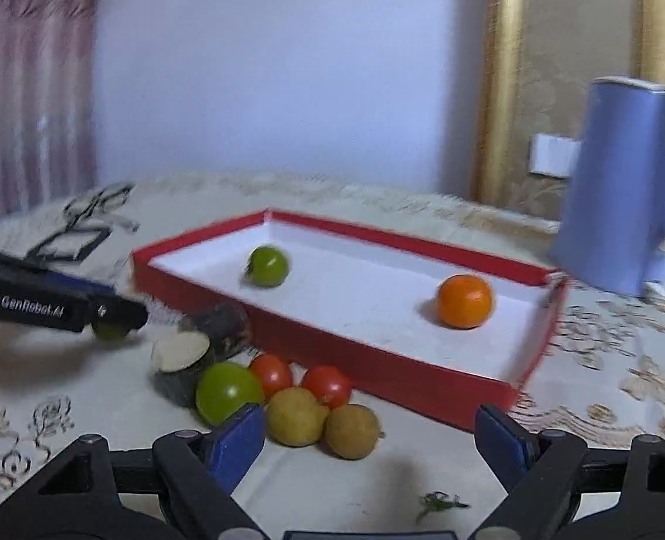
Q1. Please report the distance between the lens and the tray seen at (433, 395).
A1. I'd say 0.209 m.

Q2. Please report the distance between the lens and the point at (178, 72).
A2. I'd say 1.152 m.

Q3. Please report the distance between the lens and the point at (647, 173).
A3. I'd say 0.350 m.

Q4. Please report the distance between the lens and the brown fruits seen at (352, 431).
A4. I'd say 0.182 m.

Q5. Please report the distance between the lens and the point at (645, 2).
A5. I'd say 0.673 m.

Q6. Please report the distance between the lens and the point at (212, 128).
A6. I'd say 1.180 m.

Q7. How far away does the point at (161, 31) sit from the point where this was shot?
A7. 1.124 m.

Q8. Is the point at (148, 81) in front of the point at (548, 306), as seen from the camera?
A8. no

